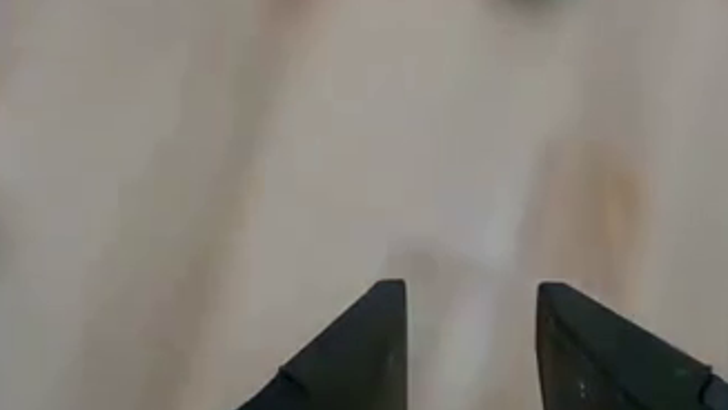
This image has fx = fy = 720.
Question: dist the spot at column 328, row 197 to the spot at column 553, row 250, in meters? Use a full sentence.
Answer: From the spot at column 328, row 197 to the spot at column 553, row 250 it is 0.080 meters.

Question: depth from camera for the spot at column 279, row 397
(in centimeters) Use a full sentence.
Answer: From where the picture was taken, the spot at column 279, row 397 is about 7.0 centimeters away.

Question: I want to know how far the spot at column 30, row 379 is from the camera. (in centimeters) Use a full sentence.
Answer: From the lens, the spot at column 30, row 379 is about 22.9 centimeters away.

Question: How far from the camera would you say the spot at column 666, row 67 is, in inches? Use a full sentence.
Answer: The estimated depth of the spot at column 666, row 67 from the camera is 10.4 inches.

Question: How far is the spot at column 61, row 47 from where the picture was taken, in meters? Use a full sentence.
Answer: The spot at column 61, row 47 appears at a camera distance of 0.248 meters.

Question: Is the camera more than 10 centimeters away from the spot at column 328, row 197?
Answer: yes

